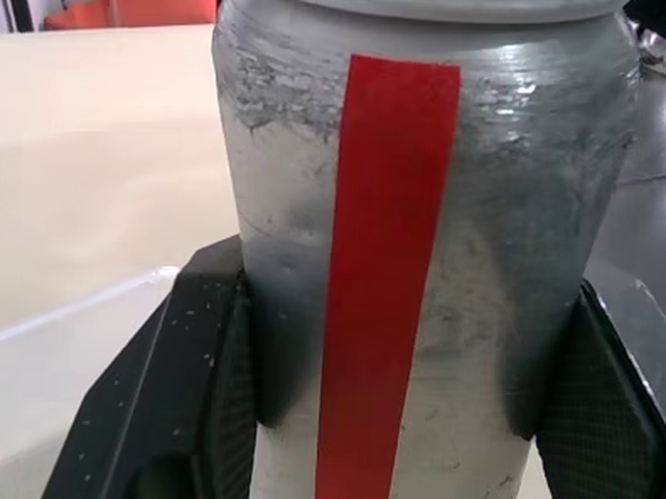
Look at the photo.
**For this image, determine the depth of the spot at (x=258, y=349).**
~8 centimeters

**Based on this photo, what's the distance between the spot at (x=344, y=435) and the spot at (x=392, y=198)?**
~3 centimeters

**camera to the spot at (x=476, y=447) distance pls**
~8 centimeters

